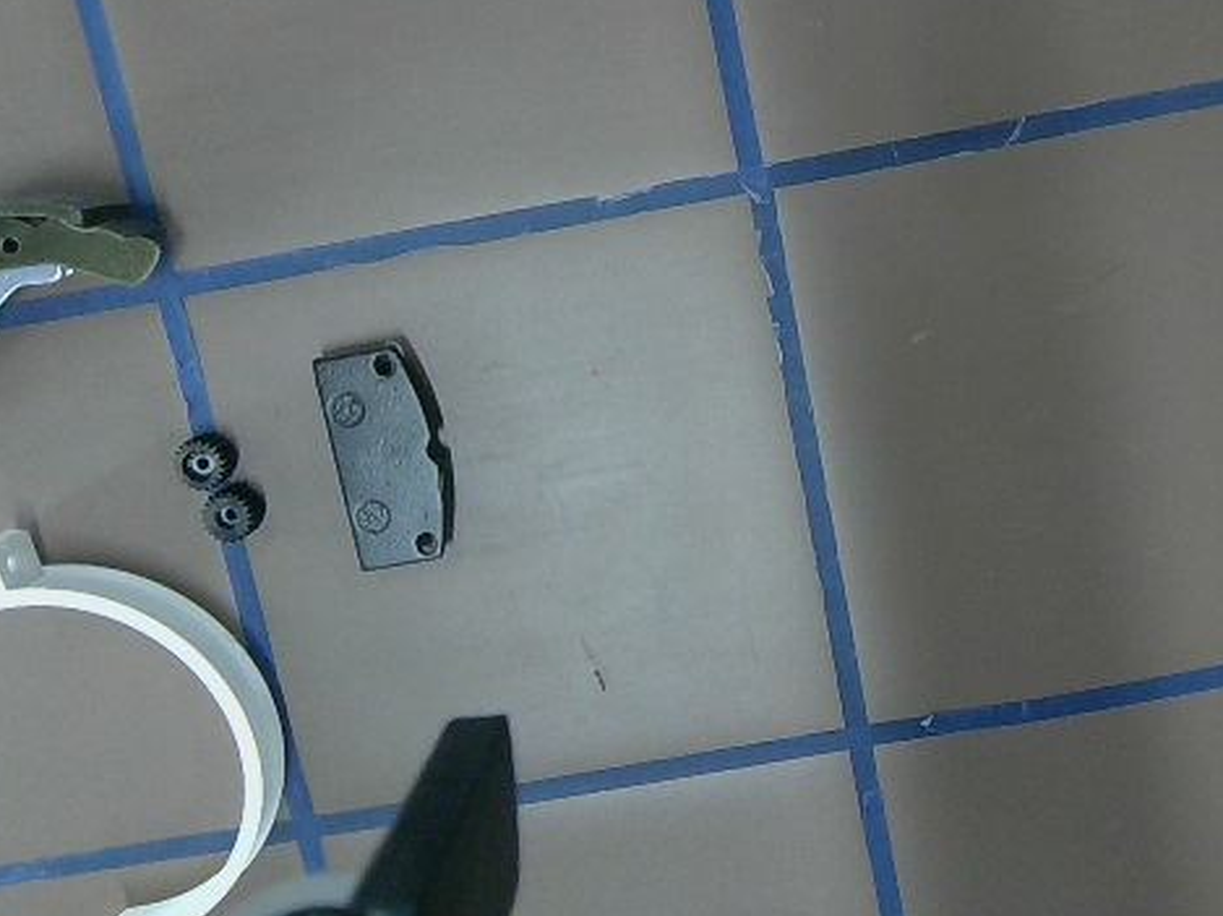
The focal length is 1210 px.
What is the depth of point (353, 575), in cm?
50.3
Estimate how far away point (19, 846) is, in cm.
52.2
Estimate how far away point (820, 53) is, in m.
0.470
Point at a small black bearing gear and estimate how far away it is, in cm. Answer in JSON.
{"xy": [235, 512], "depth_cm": 49.3}
